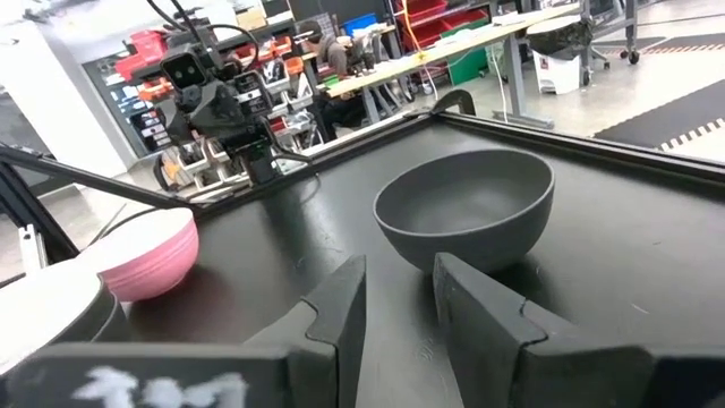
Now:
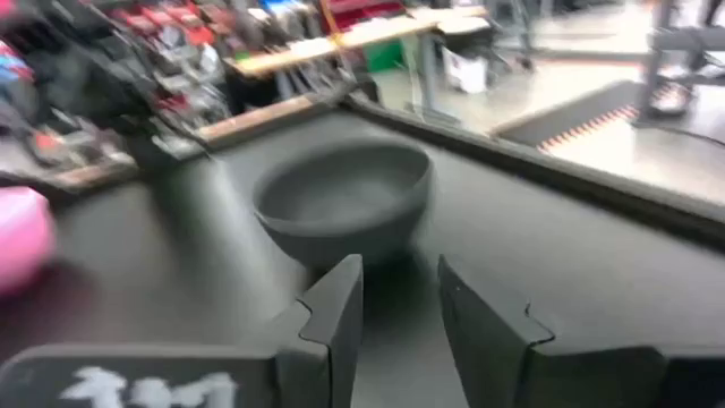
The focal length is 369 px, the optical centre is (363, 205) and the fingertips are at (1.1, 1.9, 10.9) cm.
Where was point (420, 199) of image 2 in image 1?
[543, 203]
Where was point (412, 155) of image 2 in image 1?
[523, 160]
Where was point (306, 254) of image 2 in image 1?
[423, 260]
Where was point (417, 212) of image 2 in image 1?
[539, 217]
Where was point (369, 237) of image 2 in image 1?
[492, 243]
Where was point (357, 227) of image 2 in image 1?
[480, 233]
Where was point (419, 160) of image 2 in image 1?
[534, 164]
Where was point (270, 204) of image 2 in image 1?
[385, 213]
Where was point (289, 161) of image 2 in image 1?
[394, 173]
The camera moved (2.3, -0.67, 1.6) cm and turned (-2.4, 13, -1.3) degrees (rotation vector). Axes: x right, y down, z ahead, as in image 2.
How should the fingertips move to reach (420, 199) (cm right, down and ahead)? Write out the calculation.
Match in image 1: (543, 203)
Lens distortion: small
With the camera's turn undone = (543, 203) rotated by (2.4, -13, 1.3) degrees = (448, 191)
Parallax in x = 448 - 420 = 28 px
Pixels from centre = 448 - 363 = 85 px
Depth = (focal length * move right - pixels from centre * move ahead) / parallax = (369 * 2.3 - 85 * 1.6) / 28 = (848.7 - 136) / 28 = 712.7 / 28 = 25.5 cm
Right of the camera = (x - centre x) * depth / focal length = (420 - 363) * 25.5 / 369 = 3.9 cm
Down from the camera = (y - centre y) * depth / focal length = (199 - 205) * 25.5 / 369 = -0.4 cm
Offset = (right, down, depth) - fingertips = (3.9, -0.4, 25.5) - (1.1, 1.9, 10.9) = (2.8, -2.3, 14.6) cm
Between the fingers? no
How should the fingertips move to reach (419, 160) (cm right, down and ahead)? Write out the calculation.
Match in image 1: (534, 164)
Lens distortion: small
With the camera's turn undone = (534, 164) rotated by (2.4, -13, 1.3) degrees = (442, 155)
Parallax in x = 442 - 419 = 23 px
Pixels from centre = 442 - 363 = 79 px
Depth = (focal length * move right - pixels from centre * move ahead) / parallax = (369 * 2.3 - 79 * 1.6) / 23 = (848.7 - 126.4) / 23 = 722.3 / 23 = 31.4 cm
Right of the camera = (x - centre x) * depth / focal length = (419 - 363) * 31.4 / 369 = 4.8 cm
Down from the camera = (y - centre y) * depth / focal length = (160 - 205) * 31.4 / 369 = -3.8 cm
Offset = (right, down, depth) - fingertips = (4.8, -3.8, 31.4) - (1.1, 1.9, 10.9) = (3.7, -5.7, 20.5) cm
Between the fingers? no
